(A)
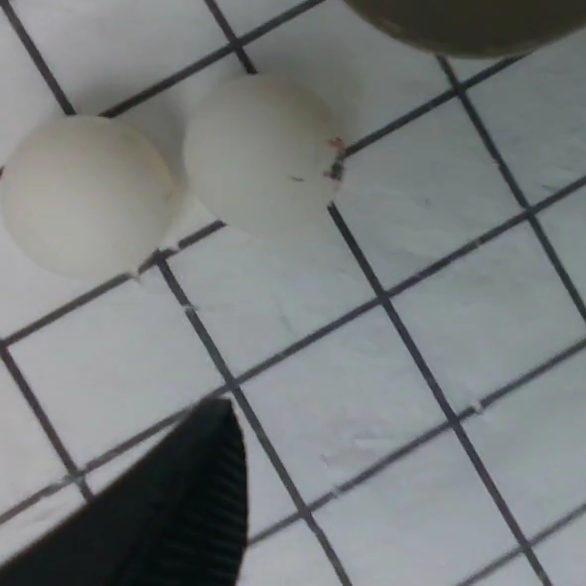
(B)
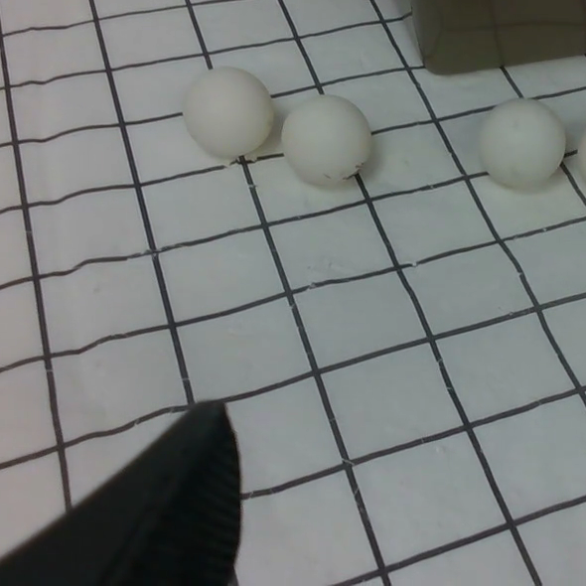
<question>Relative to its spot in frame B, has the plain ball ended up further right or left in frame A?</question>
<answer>left</answer>
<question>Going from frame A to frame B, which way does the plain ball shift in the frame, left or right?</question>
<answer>right</answer>
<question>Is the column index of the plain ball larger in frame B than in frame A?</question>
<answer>yes</answer>
